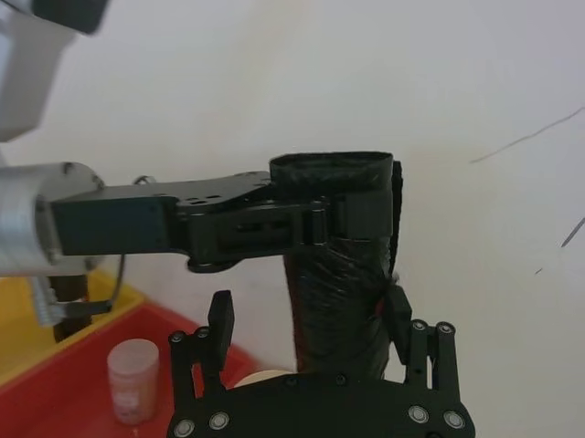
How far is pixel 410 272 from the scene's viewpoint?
30.9cm

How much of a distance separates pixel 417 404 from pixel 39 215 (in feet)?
0.534

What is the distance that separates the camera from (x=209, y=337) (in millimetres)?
148

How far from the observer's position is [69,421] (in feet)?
1.258

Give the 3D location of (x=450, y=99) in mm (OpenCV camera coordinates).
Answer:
(115, -87, 258)

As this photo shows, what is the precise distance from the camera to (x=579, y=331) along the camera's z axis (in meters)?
0.262

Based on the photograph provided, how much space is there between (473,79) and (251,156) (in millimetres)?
198

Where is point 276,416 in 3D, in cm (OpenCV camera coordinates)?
(-0.4, 5.6, 10.1)

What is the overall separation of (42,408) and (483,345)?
437 millimetres

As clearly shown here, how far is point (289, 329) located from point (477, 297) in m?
0.193

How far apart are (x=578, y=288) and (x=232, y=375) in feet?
1.092

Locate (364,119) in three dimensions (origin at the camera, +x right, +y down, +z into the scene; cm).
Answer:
(6.0, -8.1, 29.1)

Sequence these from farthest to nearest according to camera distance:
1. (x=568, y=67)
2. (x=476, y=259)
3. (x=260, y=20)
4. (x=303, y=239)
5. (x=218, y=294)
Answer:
(x=260, y=20), (x=476, y=259), (x=568, y=67), (x=218, y=294), (x=303, y=239)

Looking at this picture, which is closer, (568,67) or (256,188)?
(256,188)

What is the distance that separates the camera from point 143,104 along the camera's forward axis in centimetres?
40.0

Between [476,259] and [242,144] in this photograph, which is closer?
[476,259]

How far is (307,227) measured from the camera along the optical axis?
0.419ft

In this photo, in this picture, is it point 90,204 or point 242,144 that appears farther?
point 242,144

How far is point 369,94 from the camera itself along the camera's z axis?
284 millimetres

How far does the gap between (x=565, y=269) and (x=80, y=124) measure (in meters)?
0.534

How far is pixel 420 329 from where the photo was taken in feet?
0.480

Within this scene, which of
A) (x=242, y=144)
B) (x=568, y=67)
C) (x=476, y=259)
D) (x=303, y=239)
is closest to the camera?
(x=303, y=239)

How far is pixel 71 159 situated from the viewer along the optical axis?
490 millimetres
